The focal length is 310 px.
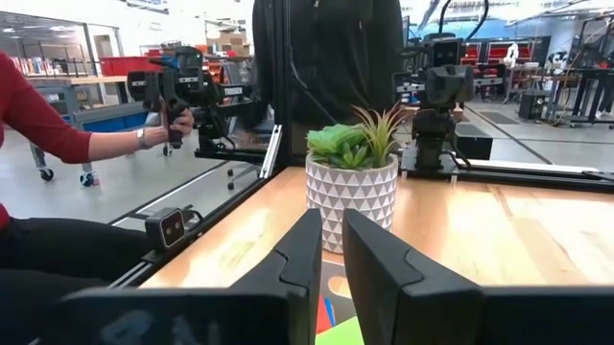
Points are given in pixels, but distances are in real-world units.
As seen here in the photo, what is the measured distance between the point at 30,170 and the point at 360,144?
4203 mm

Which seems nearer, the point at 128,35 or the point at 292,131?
the point at 292,131

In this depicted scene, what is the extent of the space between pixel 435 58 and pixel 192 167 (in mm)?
3190

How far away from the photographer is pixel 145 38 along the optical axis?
4853 millimetres

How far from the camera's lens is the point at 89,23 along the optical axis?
177.56 inches

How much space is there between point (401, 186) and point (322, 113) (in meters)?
0.27

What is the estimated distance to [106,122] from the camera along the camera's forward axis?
3079mm

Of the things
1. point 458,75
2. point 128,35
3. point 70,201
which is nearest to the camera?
point 458,75

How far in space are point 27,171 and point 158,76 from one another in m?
3.71

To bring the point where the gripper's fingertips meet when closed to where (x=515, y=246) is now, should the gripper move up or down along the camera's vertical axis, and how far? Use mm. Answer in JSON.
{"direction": "down", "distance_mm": 87}

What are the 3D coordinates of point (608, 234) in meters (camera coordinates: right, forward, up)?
(0.455, 0.462, -0.092)

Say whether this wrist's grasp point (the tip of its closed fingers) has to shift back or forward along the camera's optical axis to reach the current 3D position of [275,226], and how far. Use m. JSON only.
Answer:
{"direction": "forward", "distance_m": 0.402}

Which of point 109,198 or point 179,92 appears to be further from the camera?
point 109,198

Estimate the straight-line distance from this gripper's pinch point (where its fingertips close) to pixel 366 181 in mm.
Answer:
287

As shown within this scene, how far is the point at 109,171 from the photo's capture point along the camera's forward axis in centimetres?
325.2

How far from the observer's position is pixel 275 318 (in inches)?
1.36

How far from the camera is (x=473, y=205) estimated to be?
57.0 centimetres

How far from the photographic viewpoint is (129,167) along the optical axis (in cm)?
338.7

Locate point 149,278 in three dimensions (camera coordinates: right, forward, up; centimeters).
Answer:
(-20.2, 39.4, -13.5)

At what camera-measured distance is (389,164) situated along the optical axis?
0.43m

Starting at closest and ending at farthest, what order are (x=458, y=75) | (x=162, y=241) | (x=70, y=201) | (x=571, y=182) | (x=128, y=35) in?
(x=162, y=241), (x=458, y=75), (x=571, y=182), (x=70, y=201), (x=128, y=35)

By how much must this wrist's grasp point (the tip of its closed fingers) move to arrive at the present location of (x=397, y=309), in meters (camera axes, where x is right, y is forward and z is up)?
(0.009, -0.044, -0.010)

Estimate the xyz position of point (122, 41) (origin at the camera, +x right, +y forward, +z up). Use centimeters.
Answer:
(-288.0, 479.6, 205.5)

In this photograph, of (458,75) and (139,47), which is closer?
(458,75)

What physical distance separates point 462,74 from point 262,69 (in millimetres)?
491

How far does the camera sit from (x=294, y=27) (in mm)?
741

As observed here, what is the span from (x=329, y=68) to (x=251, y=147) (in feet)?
1.04
